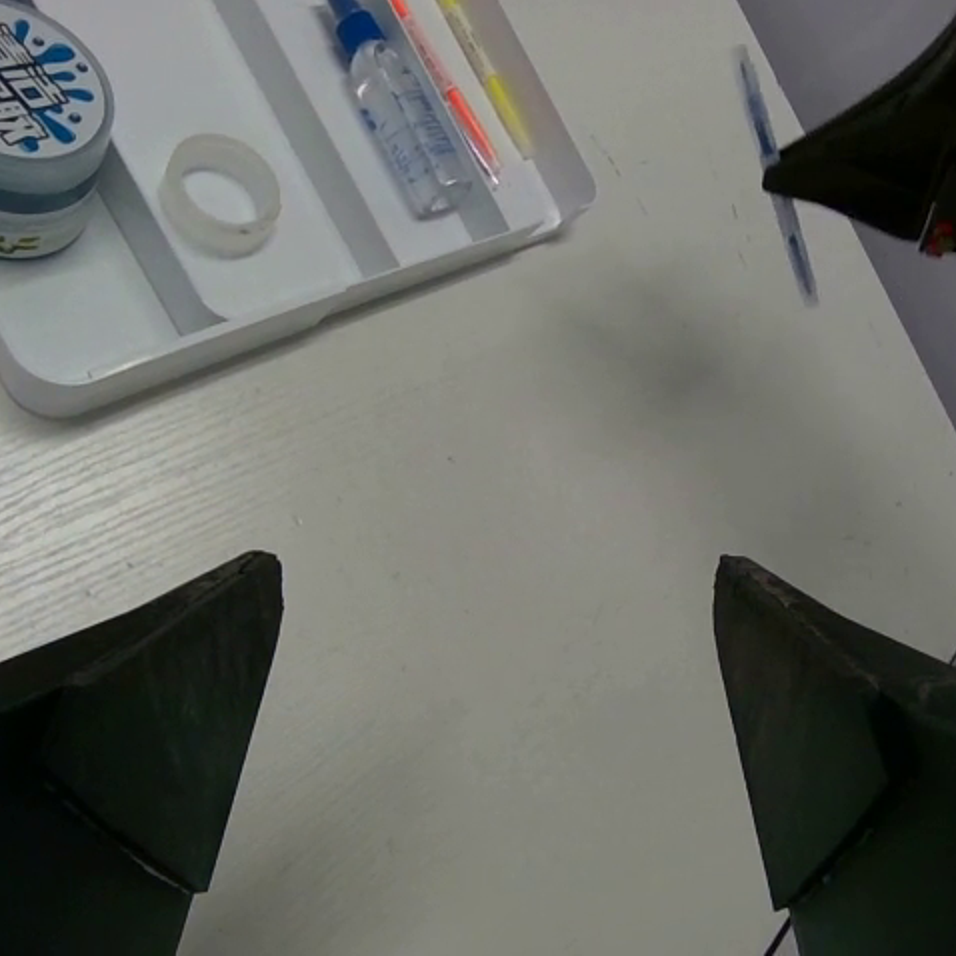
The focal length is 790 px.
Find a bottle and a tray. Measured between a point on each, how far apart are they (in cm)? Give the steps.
Bottle: pixel (427, 165), depth ≈ 42.2 cm
Tray: pixel (85, 327), depth ≈ 32.4 cm
Offset across the image ≈ 16.9 cm
Depth offset = 42.2 - 32.4 = 9.8 cm
Total distance = √(offset across the image² + depth offset²) = √(16.9² + 9.8²) = 19.5 cm
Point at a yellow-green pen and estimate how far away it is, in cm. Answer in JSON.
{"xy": [517, 121], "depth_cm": 49.4}
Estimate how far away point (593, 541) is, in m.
0.456
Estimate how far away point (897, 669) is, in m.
0.088
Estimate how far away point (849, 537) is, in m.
0.601
